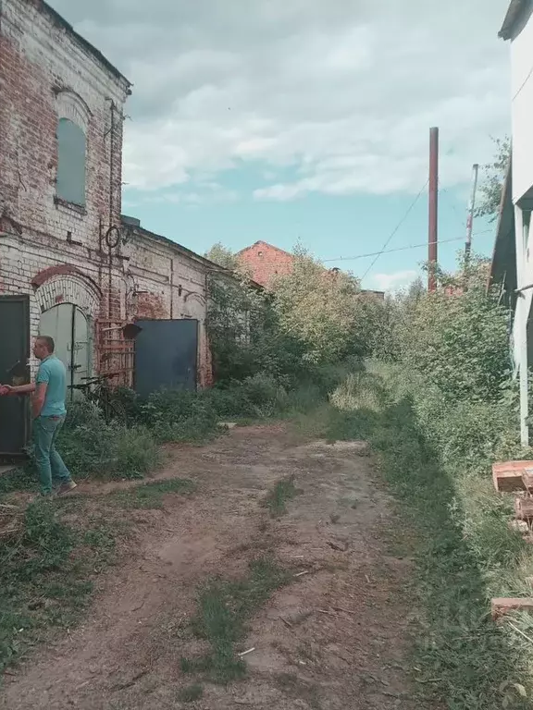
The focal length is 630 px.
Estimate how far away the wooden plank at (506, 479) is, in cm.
523.4
